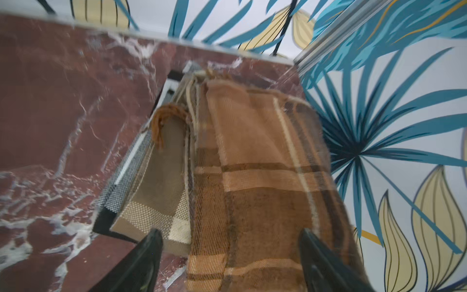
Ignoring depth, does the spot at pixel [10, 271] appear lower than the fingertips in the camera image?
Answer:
yes
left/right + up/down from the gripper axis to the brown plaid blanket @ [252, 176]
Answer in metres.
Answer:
right 0.029 m; down 0.043 m
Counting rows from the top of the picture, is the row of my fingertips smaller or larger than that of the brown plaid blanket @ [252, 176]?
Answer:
larger
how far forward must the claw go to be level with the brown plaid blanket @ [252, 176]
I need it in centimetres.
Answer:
11.0 cm
